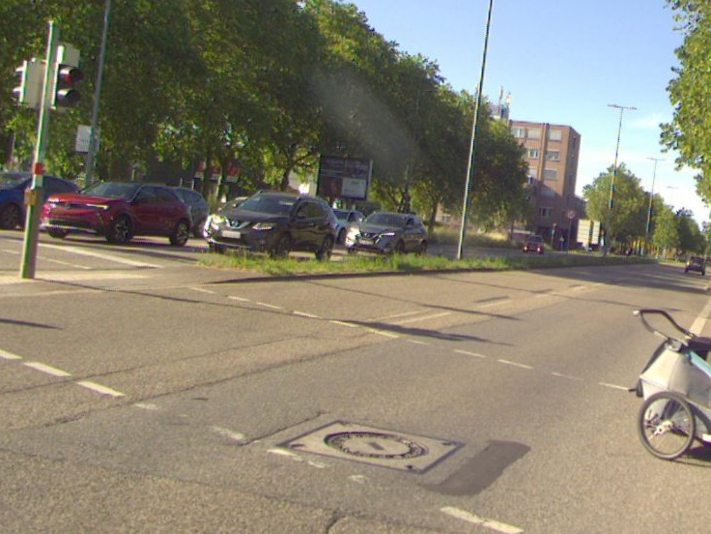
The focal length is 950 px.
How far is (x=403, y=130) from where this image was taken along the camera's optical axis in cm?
7525

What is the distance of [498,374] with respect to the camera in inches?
398

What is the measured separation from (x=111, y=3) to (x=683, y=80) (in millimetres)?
25487

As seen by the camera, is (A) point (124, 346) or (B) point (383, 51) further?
(B) point (383, 51)

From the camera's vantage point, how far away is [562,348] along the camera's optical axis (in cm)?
1305

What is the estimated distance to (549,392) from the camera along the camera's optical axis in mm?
9324

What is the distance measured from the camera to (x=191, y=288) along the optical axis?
14912 mm

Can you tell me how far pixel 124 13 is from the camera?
1807 inches

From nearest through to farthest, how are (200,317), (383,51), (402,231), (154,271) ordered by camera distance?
(200,317) < (154,271) < (402,231) < (383,51)

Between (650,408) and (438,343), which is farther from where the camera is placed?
(438,343)

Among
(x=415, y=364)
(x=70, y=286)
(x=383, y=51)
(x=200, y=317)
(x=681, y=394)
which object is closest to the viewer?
(x=681, y=394)

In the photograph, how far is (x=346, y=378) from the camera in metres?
8.93

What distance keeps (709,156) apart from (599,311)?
29.8 m

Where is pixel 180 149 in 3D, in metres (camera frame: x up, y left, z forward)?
(7.05, 10.42, 63.47)

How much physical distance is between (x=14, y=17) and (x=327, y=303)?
1223 inches

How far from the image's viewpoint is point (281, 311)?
1338cm

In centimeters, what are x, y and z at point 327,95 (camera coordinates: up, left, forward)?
(1063, 159, 6316)

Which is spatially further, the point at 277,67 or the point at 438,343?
the point at 277,67

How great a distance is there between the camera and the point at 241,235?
2395 centimetres

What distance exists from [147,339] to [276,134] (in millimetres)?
57682

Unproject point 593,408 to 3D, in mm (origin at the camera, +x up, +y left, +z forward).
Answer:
(-1268, -2188, 8602)

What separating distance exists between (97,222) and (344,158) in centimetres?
4585

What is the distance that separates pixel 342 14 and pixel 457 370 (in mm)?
66325
